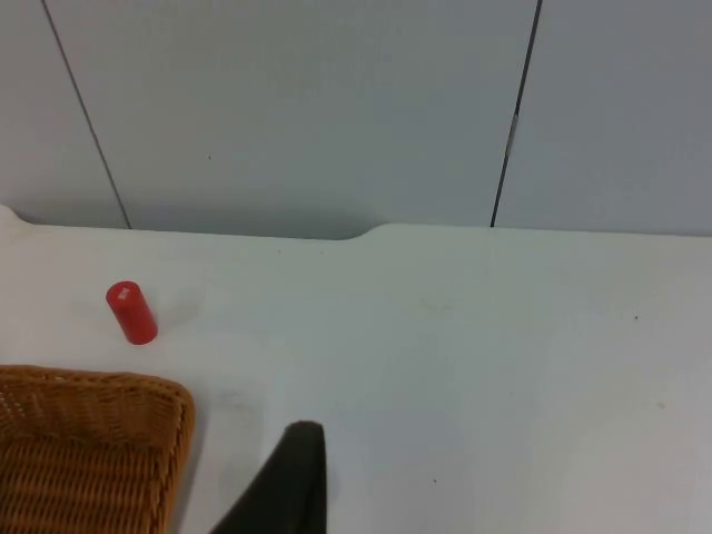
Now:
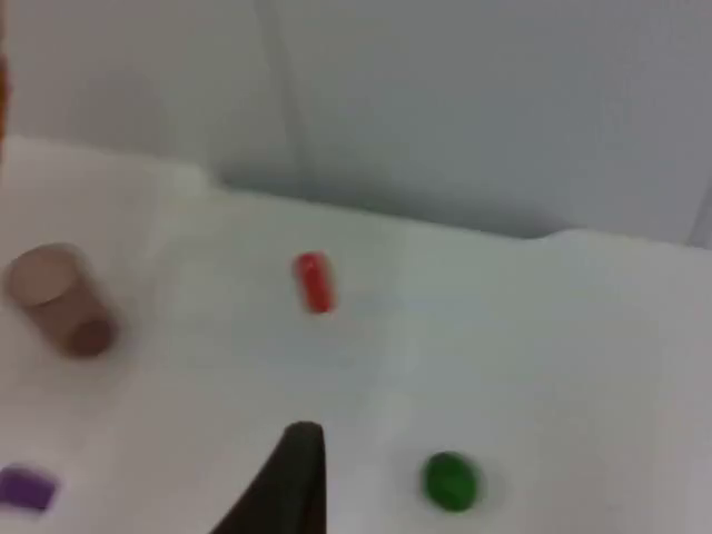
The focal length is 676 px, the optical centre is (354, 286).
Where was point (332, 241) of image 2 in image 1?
[148, 268]
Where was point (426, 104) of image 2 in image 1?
[220, 120]
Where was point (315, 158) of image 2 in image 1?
[118, 185]
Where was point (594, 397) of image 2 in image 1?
[416, 377]
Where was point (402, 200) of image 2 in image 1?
[216, 218]
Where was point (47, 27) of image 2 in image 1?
out of view
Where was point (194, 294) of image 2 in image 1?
[1, 344]
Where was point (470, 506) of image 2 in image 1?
hidden
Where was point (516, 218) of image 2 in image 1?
[329, 221]
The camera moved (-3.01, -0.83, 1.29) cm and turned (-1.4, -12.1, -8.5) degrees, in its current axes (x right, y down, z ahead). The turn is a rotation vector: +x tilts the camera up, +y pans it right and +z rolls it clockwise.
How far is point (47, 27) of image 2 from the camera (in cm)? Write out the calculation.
In image 1: out of view, so can't triangulate
Depth ≈ 68.1 cm
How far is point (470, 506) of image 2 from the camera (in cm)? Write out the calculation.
In image 1: hidden, so can't triangulate
Depth ≈ 48.3 cm
